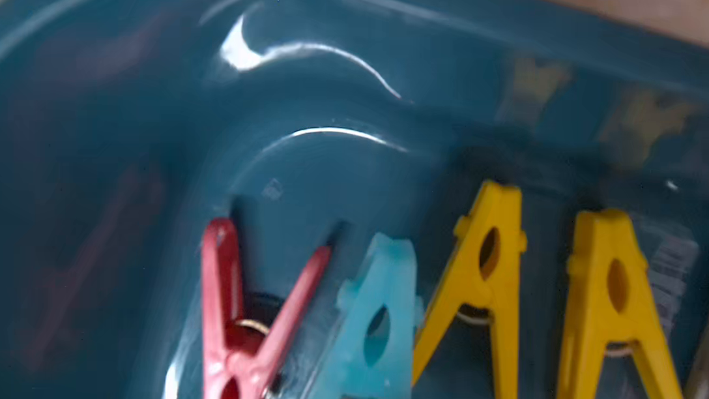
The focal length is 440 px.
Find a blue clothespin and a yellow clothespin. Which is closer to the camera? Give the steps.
Blue clothespin: at (365, 363), depth ~ 8.5 cm
Yellow clothespin: at (477, 278), depth ~ 10.7 cm
Compare the depths: 8.5 < 10.7
Closer: blue clothespin
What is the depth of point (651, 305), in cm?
10.3
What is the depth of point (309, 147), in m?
0.114
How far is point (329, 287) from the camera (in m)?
0.116
